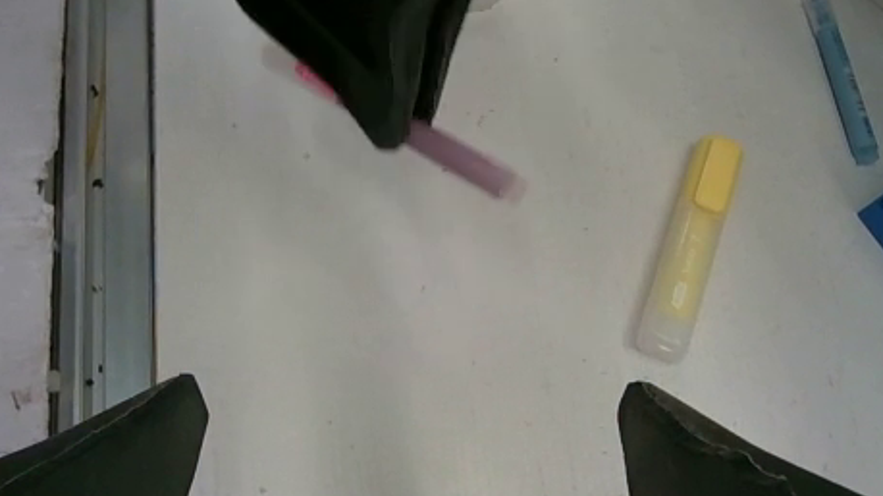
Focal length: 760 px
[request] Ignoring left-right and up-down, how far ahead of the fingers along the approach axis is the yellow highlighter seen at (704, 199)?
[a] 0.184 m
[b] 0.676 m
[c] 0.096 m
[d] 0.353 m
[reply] [a] 0.184 m
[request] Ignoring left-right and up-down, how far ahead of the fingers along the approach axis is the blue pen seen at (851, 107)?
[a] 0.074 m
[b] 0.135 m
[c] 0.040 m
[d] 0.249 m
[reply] [d] 0.249 m
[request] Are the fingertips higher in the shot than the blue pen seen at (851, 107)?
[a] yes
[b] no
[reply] [b] no
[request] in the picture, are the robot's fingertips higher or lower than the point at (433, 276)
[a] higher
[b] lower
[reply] [b] lower
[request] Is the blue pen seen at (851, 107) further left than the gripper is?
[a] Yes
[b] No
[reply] [b] No
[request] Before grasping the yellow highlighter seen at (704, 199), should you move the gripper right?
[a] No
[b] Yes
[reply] [b] Yes
